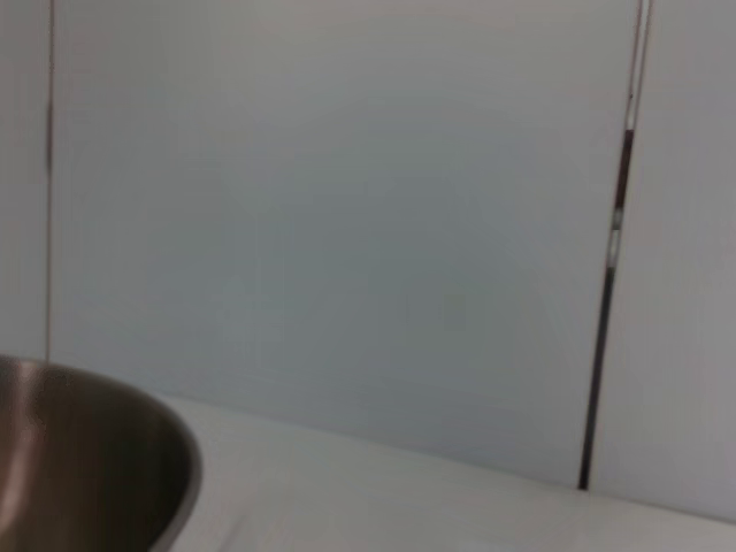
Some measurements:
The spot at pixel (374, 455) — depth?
The range from the camera to the spot at pixel (374, 455) is 16.9 in.

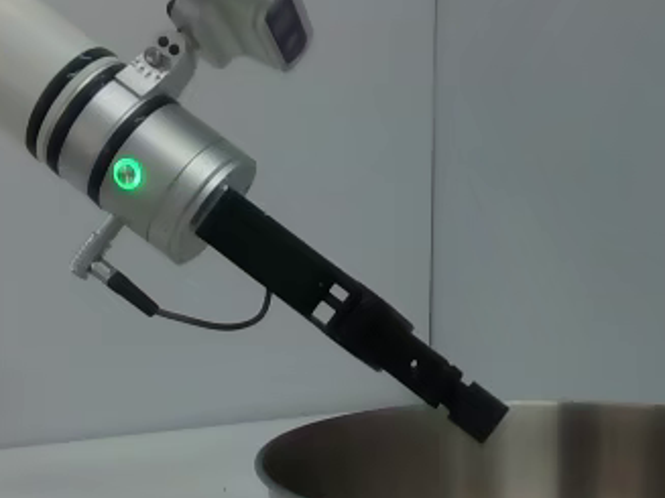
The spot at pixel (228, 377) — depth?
The range from the camera to the spot at pixel (228, 377) is 37.1 in.

